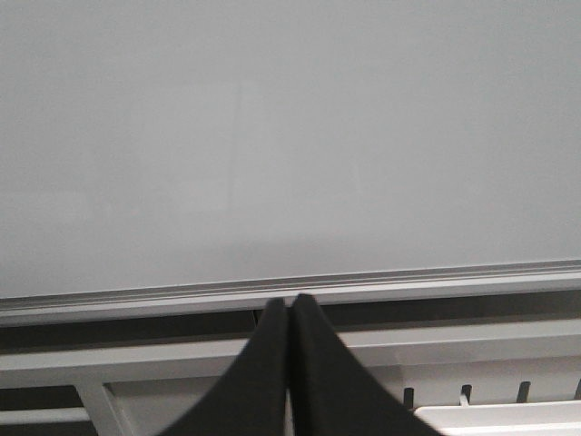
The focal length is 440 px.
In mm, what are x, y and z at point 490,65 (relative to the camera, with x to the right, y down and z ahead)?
(98, -71, 223)

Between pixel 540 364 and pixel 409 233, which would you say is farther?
pixel 540 364

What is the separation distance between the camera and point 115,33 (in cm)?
21.8

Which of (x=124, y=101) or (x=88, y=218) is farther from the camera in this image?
(x=88, y=218)

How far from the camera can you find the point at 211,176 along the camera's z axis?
0.827 feet

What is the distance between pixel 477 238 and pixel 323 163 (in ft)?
0.346

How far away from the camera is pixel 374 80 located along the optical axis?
22.7 centimetres

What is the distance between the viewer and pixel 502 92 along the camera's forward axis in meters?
0.229

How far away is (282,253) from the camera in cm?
27.6

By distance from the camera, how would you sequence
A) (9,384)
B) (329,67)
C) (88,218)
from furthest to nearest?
(9,384), (88,218), (329,67)

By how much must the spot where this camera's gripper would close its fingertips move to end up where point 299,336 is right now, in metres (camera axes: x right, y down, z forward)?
(0.000, -0.006, -0.027)

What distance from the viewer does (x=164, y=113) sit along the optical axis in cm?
23.6

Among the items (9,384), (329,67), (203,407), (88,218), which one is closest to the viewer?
(203,407)

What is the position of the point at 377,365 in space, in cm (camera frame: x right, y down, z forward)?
(5.7, 10.8, 30.7)

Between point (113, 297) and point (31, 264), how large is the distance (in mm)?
54

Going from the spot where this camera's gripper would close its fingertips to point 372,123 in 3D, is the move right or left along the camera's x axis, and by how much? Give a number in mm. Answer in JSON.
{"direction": "right", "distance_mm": 41}

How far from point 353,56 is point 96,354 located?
258 mm

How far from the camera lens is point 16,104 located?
0.765 ft

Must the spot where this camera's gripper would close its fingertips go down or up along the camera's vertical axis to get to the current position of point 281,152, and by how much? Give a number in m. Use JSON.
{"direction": "up", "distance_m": 0.063}

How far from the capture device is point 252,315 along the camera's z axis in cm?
29.2

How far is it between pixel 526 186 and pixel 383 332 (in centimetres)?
12.9

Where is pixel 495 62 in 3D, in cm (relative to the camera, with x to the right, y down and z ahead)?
(10.0, -7.3, 22.2)

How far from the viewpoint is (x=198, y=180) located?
0.253 m

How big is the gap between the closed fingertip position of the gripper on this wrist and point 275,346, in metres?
0.032

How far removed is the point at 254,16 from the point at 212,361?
22.2cm

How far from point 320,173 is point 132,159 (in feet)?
0.344

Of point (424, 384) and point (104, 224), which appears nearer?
point (104, 224)
